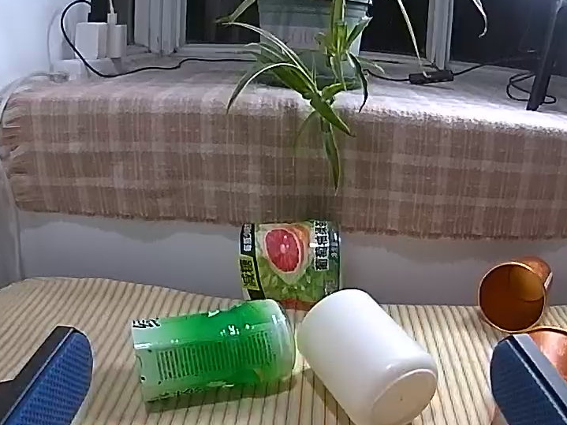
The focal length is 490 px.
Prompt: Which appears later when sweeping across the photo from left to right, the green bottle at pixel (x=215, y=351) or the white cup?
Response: the white cup

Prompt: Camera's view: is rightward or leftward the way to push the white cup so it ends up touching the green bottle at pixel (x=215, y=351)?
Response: leftward

